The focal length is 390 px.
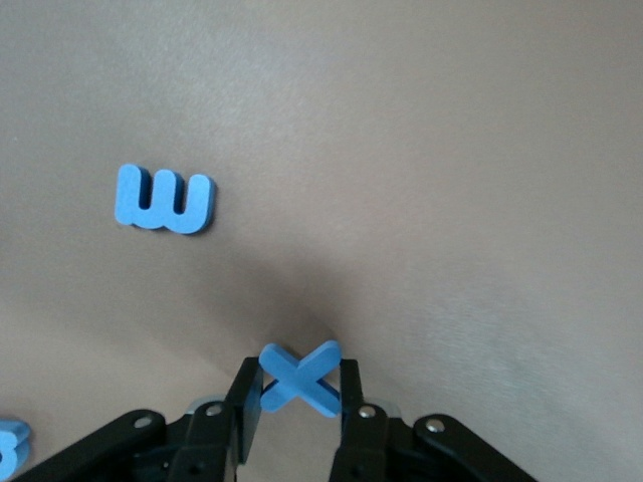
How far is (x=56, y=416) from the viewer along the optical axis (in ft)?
0.554

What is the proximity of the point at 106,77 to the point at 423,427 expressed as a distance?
0.171m

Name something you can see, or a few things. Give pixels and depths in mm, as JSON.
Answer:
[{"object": "blue foam W-like letter", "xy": [163, 199], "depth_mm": 153}]

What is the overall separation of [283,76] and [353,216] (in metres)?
0.063

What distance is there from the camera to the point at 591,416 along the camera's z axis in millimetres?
173

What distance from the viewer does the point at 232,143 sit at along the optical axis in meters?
0.158

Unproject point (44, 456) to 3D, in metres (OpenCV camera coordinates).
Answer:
(-0.124, 0.093, 0.171)

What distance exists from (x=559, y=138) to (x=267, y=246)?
0.129 metres

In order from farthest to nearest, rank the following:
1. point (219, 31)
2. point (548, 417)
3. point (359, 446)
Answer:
point (548, 417)
point (219, 31)
point (359, 446)

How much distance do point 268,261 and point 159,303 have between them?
0.050 m

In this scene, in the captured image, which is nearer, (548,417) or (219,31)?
(219,31)

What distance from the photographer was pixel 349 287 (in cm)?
16.5

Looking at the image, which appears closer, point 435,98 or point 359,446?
point 359,446

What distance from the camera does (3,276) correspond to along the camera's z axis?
16.2cm

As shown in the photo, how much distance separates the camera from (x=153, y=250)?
0.162 meters

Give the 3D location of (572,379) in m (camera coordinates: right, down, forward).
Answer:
(0.110, 0.059, 0.171)

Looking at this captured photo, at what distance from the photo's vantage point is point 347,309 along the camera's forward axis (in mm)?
166

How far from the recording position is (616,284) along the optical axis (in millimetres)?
167
